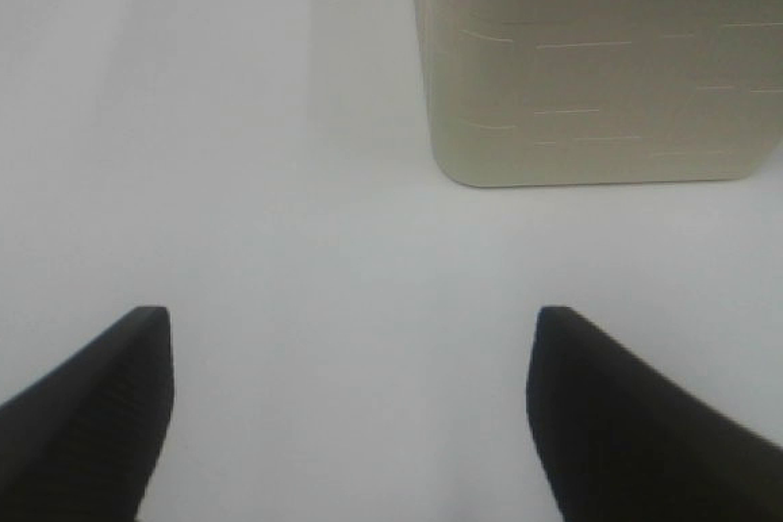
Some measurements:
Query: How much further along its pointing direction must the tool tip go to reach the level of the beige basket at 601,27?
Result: 0.227 meters
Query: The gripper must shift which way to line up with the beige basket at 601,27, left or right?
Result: Right
